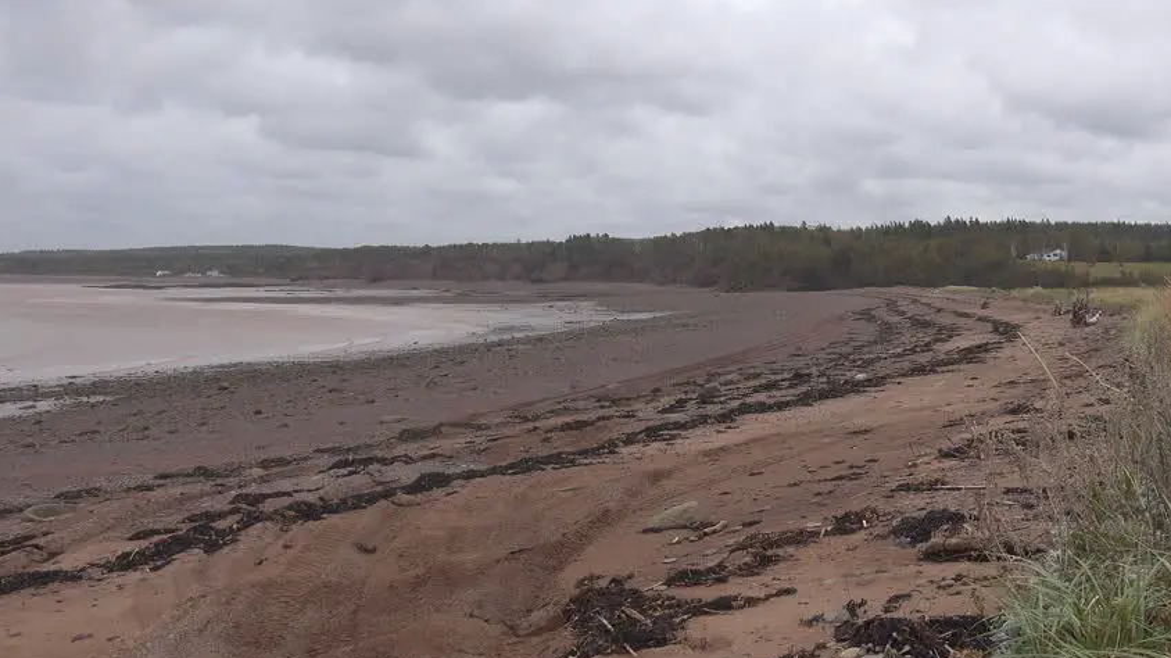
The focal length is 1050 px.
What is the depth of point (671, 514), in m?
7.336
